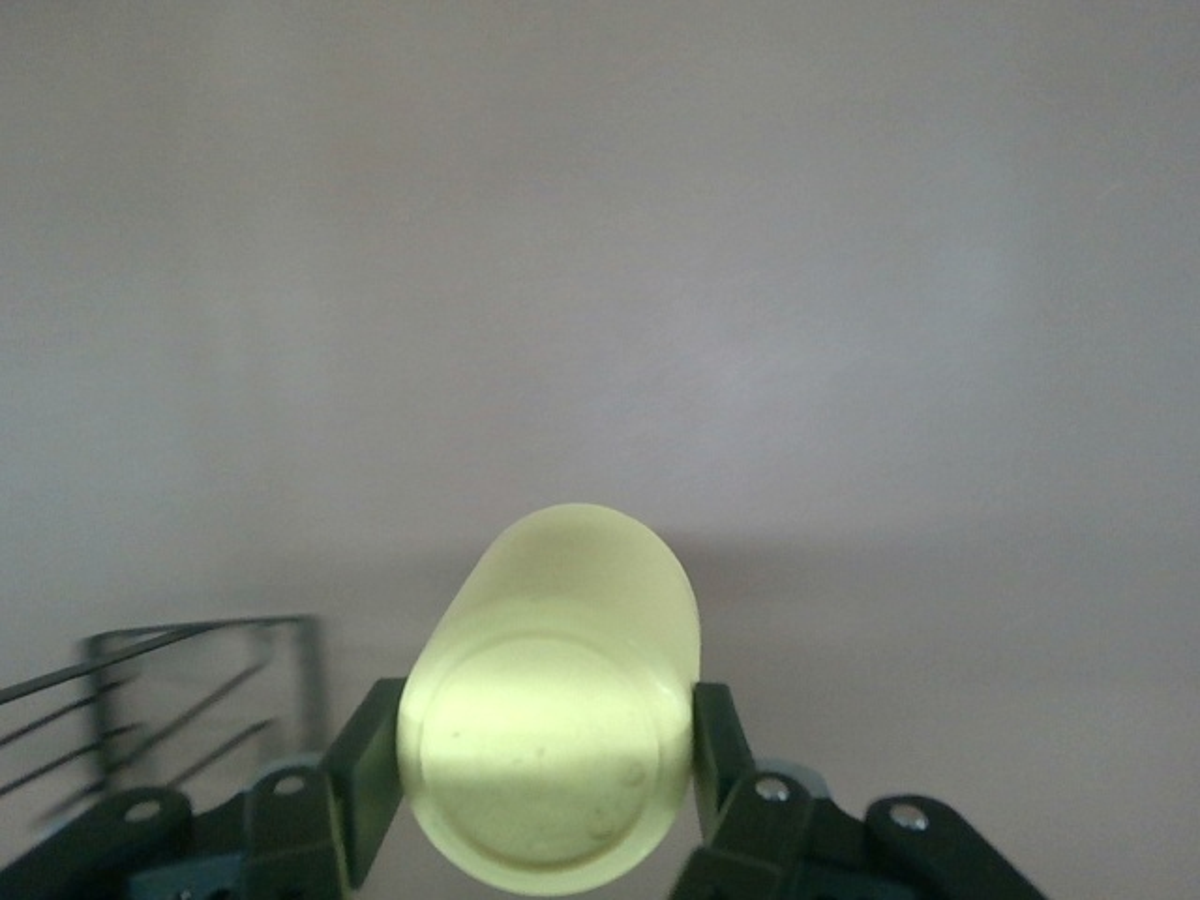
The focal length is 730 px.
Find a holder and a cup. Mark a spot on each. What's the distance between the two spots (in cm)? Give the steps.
Holder: pixel (186, 685), depth ≈ 39.8 cm
Cup: pixel (563, 711), depth ≈ 12.8 cm
Difference across the image ≈ 23.9 cm
Depth difference = 39.8 - 12.8 = 27.0 cm
Total distance = √(difference across the image² + depth difference²) = √(23.9² + 27.0²) = 36.1 cm
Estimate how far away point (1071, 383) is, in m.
0.348
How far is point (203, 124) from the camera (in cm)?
40.1
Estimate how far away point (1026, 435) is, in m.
0.351
